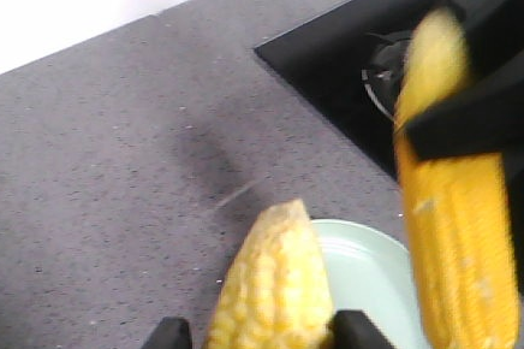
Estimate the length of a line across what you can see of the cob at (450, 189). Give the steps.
True size ≈ 3.7 cm
Opposite edges: (402, 196), (503, 182)
Apparent size = √((503 − 402)² + (196 − 182)²) = 102 px
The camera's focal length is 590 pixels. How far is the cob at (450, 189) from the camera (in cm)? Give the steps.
Distance = focal length × true size / apparent size = 590 × 3.7 / 102 = 21.4 cm
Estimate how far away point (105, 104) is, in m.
0.604
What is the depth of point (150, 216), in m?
0.542
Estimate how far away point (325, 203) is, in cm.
59.4
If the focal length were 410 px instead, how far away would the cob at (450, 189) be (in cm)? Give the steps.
Distance = focal length × true size / apparent size = 410 × 3.7 / 102 = 14.9 cm
